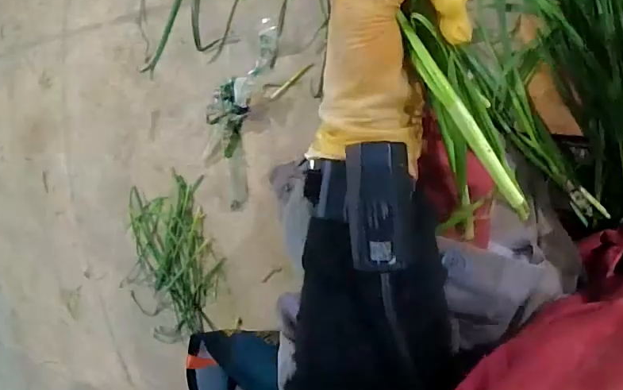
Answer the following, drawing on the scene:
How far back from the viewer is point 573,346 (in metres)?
0.23

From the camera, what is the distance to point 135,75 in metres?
0.93

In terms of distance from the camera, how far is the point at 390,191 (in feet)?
0.81

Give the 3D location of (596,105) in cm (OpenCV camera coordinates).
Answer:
(27.4, -8.2, 40.8)

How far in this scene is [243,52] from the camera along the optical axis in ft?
2.77

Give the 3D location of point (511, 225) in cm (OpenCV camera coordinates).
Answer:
(16.2, 2.8, 37.9)

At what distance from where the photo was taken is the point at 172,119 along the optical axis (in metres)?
0.92

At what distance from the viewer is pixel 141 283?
3.437 ft

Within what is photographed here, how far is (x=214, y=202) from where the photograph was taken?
0.93 metres

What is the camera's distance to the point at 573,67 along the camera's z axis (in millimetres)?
411

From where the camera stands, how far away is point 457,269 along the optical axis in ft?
1.07

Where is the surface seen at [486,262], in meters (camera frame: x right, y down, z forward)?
(0.119, 0.049, 0.325)
